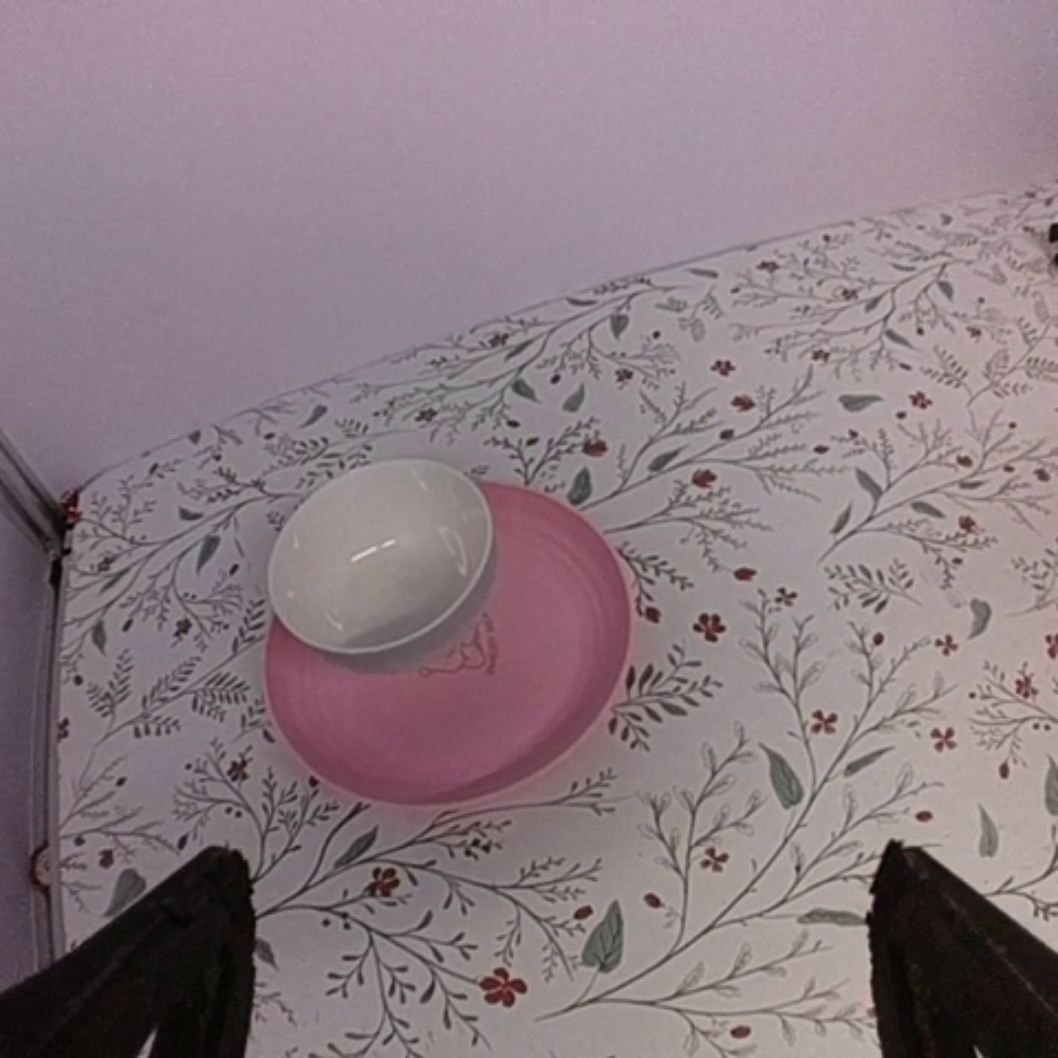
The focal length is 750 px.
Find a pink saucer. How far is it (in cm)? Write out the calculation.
Pixel: (461, 728)
Edge pixels: (307, 763), (616, 559)
Size in pixels = sqrt((616 - 307)^2 + (763 - 559)^2) = 370 px
Actual size ≈ 19.0 cm
Distance = focal length * actual size / size in pixels = 750 * 19.0 / 370 = 38.5 cm
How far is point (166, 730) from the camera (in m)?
0.382
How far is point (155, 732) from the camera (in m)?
0.382
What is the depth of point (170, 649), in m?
0.419
